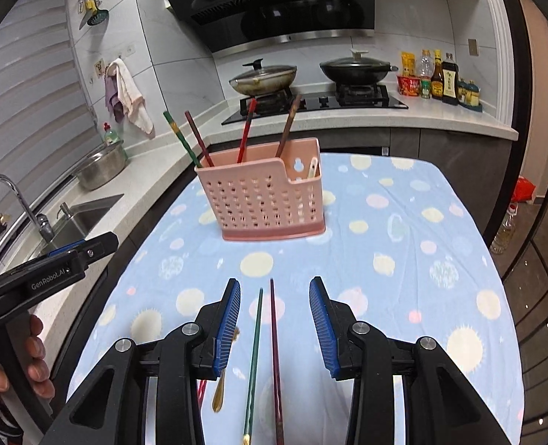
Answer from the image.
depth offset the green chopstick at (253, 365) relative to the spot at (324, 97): -0.551 m.
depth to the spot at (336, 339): 0.072 m.
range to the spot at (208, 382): 0.218 m.
